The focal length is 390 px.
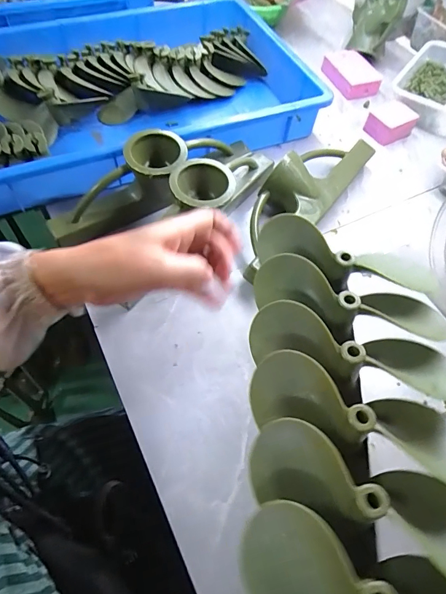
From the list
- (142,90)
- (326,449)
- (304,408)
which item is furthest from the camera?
(142,90)

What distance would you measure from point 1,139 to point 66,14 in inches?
14.15

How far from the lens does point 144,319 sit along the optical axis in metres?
0.46

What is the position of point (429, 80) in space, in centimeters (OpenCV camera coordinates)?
(38.7, -40.7, 71.6)

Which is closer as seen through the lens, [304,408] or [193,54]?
[304,408]

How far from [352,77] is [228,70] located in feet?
0.85

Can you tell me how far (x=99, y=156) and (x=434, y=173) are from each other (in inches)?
20.14

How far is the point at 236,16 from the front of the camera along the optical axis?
73.8 cm

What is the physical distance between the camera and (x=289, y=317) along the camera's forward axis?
0.31 m

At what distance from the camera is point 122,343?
445mm

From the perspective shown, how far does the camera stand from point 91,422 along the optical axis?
51.4 centimetres

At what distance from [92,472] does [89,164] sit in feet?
1.28

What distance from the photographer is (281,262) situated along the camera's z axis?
0.34 m

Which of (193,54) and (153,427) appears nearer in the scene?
(153,427)

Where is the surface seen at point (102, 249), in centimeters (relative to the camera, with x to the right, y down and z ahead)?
(-9.1, -3.6, 29.2)

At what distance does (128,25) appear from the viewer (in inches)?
26.63

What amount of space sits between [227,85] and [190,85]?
75 mm

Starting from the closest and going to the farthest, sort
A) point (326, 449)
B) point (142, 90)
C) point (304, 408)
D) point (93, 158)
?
point (326, 449)
point (304, 408)
point (93, 158)
point (142, 90)

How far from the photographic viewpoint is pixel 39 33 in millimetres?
677

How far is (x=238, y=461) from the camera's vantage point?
0.38 metres

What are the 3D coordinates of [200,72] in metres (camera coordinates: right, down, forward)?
(-0.040, -0.402, 0.685)

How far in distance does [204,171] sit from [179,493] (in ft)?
1.18

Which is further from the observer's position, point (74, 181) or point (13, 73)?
point (13, 73)
